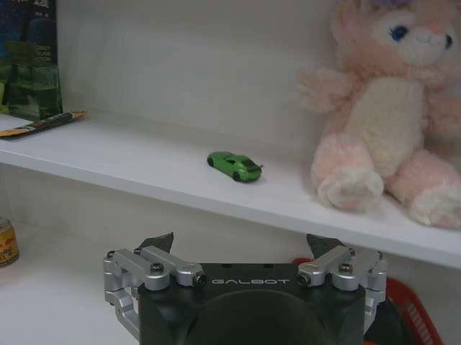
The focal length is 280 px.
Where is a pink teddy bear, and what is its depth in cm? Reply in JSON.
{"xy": [381, 123], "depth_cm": 36.1}
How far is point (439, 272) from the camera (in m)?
0.547
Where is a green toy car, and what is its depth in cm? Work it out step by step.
Location: (235, 164)
Endpoints: (228, 176), (240, 155)
Size in pixels = √((240 − 228)² + (176 − 155)²) = 24 px
Physical size ≈ 3.4 cm
Distance from the camera = focal length × physical size / size in pixels = 280 × 3.4 / 24 = 39.7 cm
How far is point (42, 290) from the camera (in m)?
0.568
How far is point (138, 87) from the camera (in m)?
0.573
